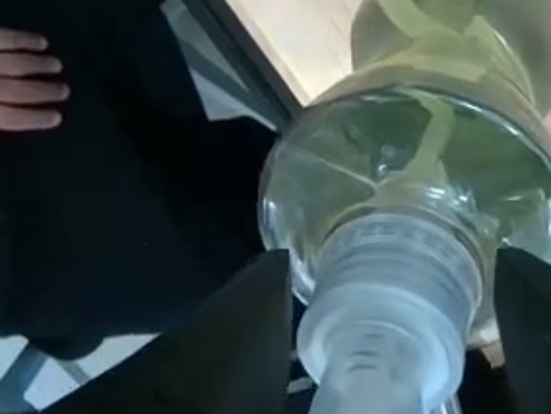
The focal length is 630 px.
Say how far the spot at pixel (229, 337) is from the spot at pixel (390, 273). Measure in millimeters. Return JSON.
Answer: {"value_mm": 30}
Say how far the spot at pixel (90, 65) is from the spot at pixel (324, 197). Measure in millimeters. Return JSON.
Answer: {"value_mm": 551}
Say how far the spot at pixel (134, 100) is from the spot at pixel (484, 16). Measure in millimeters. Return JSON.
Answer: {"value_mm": 544}
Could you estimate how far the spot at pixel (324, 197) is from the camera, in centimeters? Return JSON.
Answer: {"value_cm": 12.0}
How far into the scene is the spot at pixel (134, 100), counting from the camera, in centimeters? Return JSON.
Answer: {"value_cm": 66.4}
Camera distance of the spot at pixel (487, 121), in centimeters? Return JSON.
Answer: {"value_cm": 10.8}
